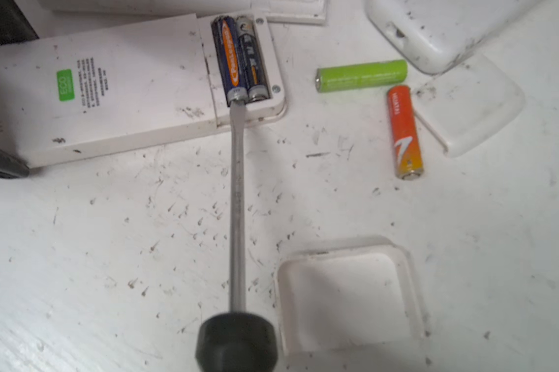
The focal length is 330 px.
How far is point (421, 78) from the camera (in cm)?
16.9
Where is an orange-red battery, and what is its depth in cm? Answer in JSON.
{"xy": [408, 160], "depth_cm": 14.8}
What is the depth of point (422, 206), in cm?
15.2
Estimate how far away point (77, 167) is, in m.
0.161
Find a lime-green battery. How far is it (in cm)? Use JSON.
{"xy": [388, 71], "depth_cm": 16.0}
